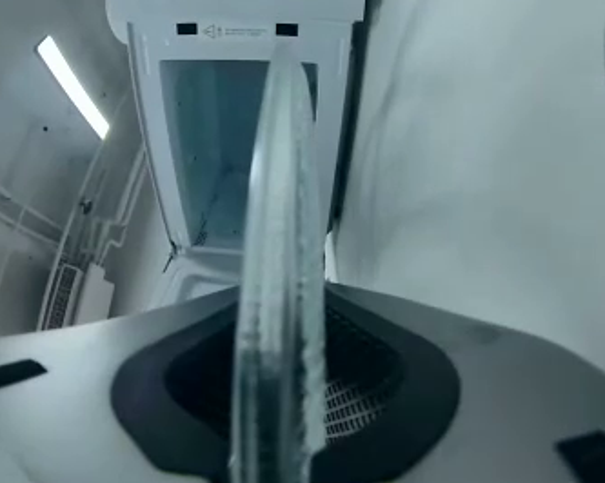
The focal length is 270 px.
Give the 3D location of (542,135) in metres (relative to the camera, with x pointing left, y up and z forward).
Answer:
(-0.071, 0.026, 0.062)

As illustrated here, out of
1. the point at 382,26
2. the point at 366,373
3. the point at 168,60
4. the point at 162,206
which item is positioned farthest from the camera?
the point at 162,206

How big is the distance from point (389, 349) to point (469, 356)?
0.021 meters

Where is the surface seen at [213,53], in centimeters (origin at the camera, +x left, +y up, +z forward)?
(8.9, 17.8, 21.4)

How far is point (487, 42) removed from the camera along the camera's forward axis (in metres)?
0.073

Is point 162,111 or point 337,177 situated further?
point 337,177

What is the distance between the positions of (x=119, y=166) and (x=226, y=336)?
3.748 m

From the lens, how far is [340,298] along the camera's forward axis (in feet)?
0.330

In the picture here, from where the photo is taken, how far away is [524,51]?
0.059 metres

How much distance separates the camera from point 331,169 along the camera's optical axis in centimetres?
31.1

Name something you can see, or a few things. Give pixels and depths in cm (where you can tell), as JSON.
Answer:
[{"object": "microwave", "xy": [242, 80], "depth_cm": 44.5}, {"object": "plate", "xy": [269, 278]}]

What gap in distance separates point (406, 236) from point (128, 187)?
362.0 cm

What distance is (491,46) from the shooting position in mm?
72

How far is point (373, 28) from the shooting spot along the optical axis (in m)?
0.193

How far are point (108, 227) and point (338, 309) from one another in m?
3.510

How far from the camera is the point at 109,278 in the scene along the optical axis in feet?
9.836

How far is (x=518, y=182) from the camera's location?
7.5 centimetres

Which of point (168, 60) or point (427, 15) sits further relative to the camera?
point (168, 60)
